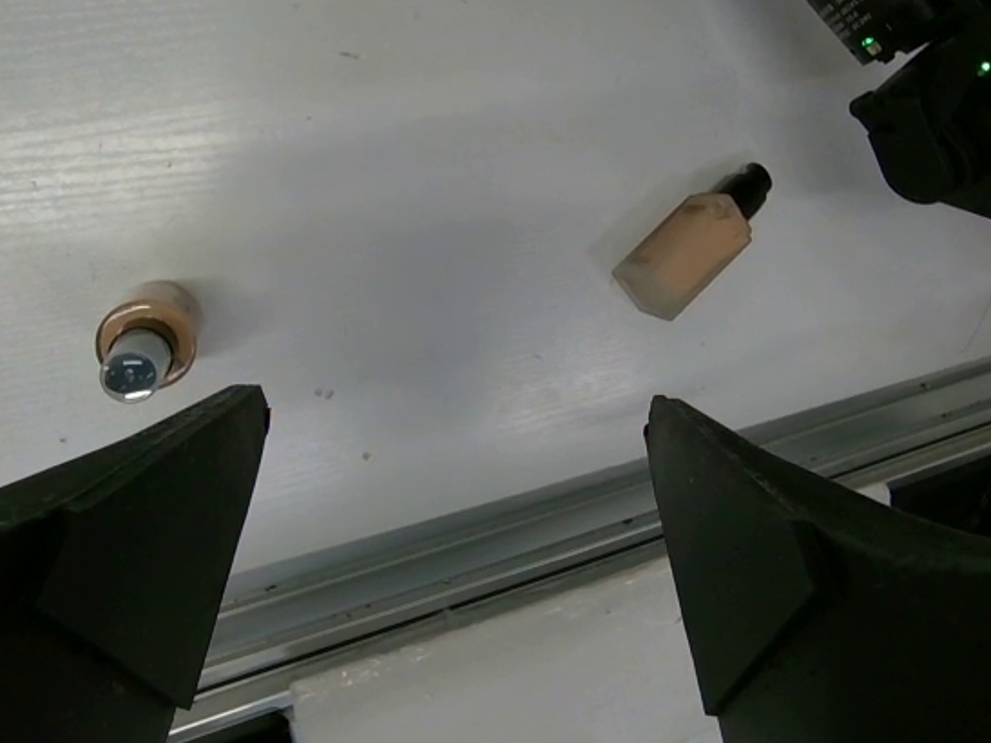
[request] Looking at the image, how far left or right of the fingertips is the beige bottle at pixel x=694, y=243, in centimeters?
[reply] right: 11.6 cm
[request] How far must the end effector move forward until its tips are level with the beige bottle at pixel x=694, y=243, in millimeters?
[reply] 187 mm
